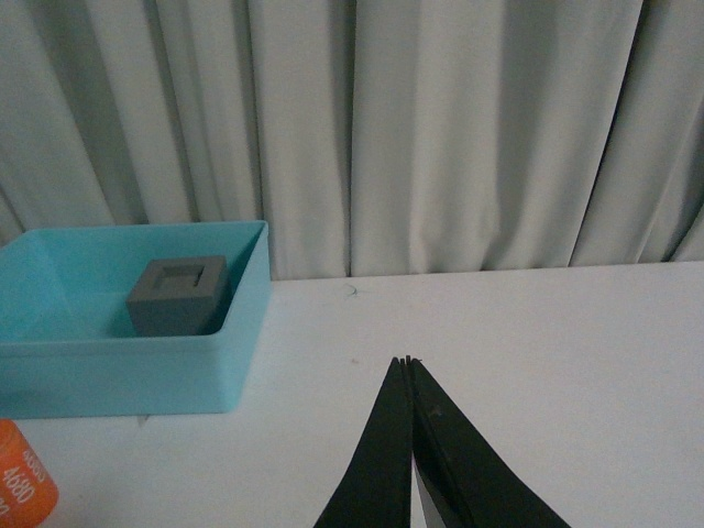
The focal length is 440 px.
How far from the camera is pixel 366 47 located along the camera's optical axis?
18.30 inches

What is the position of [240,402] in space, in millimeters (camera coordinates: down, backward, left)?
(135, -445, 114)

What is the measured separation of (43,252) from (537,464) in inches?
25.13

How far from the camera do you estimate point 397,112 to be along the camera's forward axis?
502 millimetres

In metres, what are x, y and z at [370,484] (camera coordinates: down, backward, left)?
(0.031, -0.064, -0.003)

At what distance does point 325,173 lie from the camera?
1.823 ft

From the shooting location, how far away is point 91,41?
47.7 centimetres

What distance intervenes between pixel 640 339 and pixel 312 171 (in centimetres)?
44.3

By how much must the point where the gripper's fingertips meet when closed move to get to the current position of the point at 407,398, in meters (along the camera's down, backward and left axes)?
(0.002, 0.018, -0.002)

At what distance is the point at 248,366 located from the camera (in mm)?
475

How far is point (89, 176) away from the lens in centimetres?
54.5

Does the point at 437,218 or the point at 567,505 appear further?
the point at 437,218

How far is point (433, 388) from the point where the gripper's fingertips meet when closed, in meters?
0.017

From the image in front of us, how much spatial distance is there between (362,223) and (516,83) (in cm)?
25.2

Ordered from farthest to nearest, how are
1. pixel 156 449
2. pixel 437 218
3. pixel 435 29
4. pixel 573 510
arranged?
pixel 437 218, pixel 435 29, pixel 156 449, pixel 573 510

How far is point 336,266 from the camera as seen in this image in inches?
25.05

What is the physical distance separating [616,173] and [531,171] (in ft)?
0.357

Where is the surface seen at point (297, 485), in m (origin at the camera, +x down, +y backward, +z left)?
(0.181, -0.365, 0.046)

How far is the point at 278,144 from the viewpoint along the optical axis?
52.0 centimetres

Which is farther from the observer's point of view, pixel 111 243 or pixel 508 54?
pixel 111 243

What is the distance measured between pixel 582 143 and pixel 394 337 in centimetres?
33.0

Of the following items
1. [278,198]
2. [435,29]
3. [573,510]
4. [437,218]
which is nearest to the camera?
[573,510]

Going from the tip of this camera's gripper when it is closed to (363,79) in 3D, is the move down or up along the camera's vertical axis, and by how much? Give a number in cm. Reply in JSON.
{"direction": "up", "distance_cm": 23.2}

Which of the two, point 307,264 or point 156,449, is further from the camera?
point 307,264

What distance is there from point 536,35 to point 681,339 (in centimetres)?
38.8

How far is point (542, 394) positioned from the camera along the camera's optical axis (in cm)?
44.4

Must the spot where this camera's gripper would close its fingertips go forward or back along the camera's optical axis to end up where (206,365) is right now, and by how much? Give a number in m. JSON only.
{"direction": "forward", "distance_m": 0.287}
